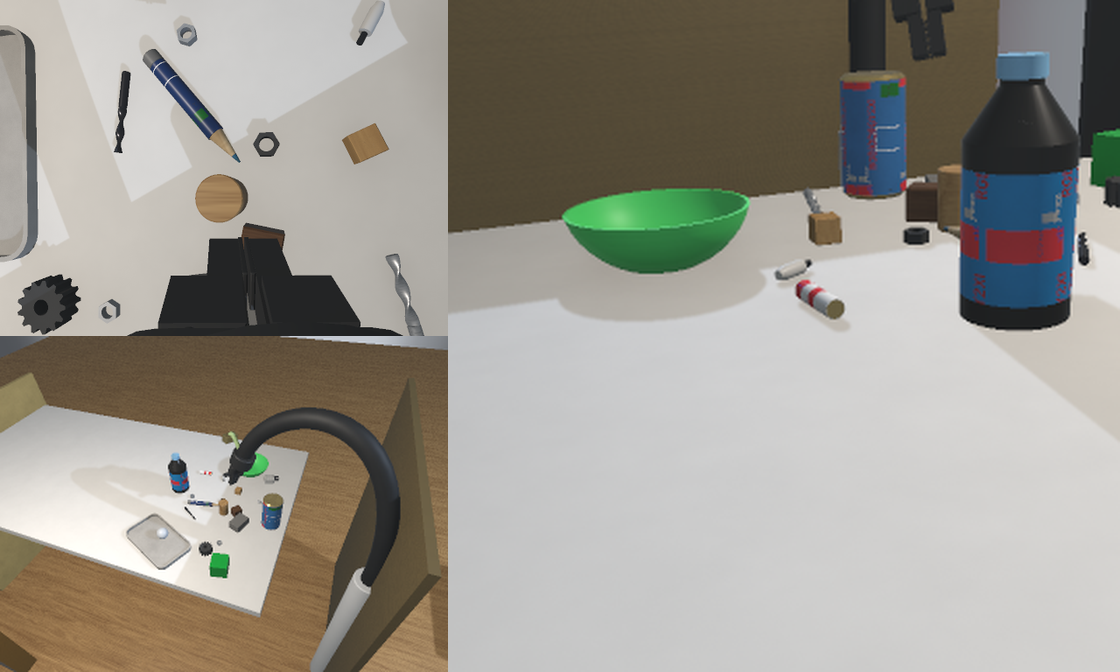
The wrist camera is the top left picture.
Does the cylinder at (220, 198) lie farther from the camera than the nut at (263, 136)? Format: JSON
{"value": false}
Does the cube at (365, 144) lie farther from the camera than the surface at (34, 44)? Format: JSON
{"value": false}
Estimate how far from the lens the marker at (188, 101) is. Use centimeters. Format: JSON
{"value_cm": 28.6}
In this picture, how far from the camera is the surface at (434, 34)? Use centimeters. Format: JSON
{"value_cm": 27.6}
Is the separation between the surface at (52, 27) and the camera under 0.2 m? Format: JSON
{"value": false}
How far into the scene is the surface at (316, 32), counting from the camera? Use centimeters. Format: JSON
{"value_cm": 29.0}
